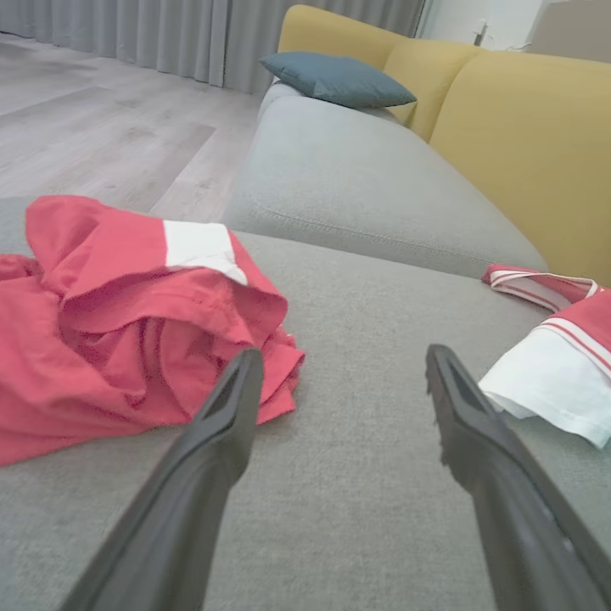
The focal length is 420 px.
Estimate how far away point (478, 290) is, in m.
0.441
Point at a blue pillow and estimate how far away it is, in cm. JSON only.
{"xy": [332, 79], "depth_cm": 149.9}
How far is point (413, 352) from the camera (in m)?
0.306
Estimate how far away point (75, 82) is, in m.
2.210
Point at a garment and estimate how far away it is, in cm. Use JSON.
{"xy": [64, 349], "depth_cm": 17.7}
